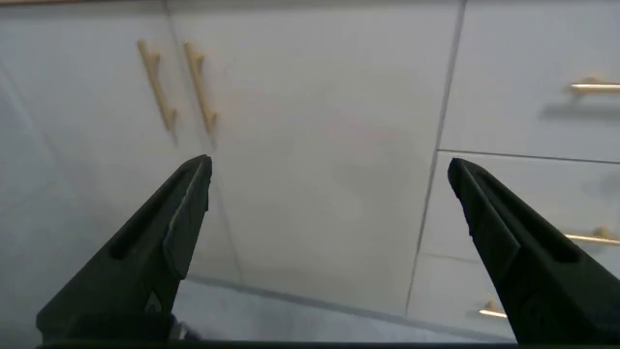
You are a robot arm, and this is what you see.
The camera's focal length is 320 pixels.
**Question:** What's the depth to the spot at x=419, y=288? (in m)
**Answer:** The camera sees the spot at x=419, y=288 at a depth of 0.596 metres.

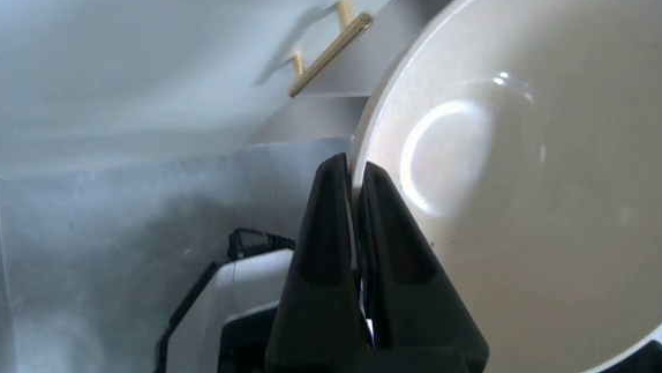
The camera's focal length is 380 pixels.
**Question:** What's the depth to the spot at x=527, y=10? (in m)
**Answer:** The camera sees the spot at x=527, y=10 at a depth of 0.140 metres.

